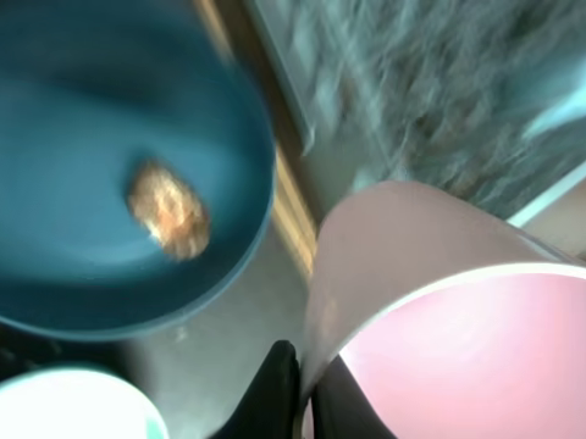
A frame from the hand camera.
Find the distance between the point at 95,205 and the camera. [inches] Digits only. 10.7
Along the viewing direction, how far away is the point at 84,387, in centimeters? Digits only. 22.9
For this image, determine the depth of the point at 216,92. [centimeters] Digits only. 29.1
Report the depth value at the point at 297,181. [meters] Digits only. 0.332
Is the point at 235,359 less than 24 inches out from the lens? Yes.
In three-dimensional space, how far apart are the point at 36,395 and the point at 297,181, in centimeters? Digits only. 22.4
